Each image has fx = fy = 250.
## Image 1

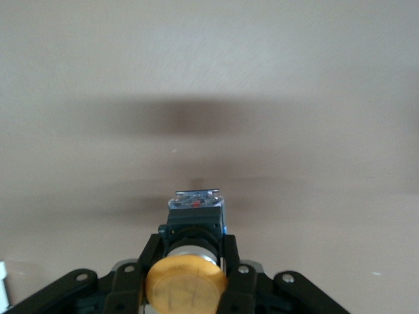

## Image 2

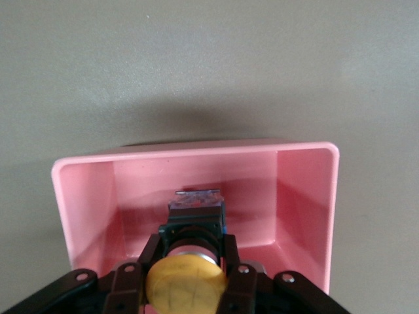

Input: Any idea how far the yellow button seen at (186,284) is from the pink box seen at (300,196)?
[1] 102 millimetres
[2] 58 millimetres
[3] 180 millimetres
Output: 1
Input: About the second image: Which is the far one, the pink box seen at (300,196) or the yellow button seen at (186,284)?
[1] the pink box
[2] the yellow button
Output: 1
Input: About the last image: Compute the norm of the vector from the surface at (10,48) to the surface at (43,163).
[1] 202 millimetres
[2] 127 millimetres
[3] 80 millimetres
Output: 3
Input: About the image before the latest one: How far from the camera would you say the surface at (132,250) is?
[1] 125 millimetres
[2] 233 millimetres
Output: 2
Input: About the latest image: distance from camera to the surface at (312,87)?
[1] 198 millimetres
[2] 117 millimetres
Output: 1
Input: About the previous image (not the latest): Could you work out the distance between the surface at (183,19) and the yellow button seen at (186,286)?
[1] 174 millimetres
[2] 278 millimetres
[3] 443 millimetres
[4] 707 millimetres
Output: 1
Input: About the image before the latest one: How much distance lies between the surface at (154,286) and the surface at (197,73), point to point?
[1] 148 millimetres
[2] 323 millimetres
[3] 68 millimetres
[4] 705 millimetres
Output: 1
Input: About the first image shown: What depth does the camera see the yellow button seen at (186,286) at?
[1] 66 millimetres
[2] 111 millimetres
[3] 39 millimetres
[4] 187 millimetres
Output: 2
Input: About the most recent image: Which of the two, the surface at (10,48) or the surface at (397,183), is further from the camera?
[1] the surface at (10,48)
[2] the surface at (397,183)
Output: 2
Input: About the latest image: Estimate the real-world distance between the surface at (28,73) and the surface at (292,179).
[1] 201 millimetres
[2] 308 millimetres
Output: 1
